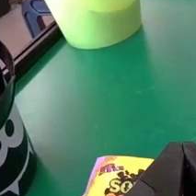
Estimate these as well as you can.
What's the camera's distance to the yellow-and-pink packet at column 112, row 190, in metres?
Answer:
About 0.203 metres
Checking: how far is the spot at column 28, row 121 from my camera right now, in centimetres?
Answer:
About 31.6 centimetres
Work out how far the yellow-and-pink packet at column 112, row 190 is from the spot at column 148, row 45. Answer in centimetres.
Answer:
About 21.8 centimetres
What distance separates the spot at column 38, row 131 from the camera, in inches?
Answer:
About 11.7 inches
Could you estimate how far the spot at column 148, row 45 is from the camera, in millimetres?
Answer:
About 372 millimetres
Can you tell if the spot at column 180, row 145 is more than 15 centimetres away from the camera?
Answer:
No
